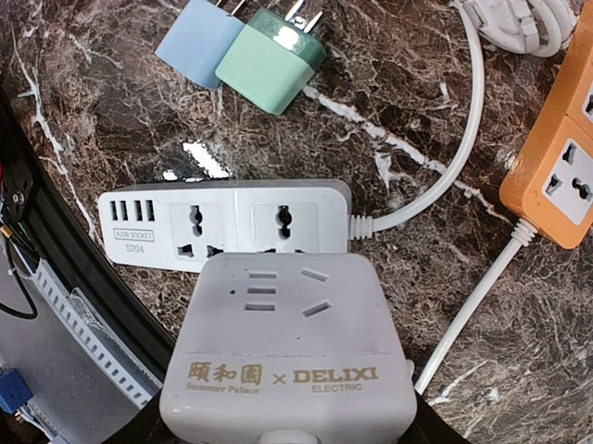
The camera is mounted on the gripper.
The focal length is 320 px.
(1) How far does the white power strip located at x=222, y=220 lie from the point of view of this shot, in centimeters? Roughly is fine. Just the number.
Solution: 16
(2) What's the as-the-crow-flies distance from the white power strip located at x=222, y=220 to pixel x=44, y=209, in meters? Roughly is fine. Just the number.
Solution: 0.22
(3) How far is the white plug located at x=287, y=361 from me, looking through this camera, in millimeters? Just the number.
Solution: 63
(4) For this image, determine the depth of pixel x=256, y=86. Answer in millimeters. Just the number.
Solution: 148
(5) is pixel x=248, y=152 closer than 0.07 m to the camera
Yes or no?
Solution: no
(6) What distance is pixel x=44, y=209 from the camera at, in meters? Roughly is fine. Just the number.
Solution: 0.24
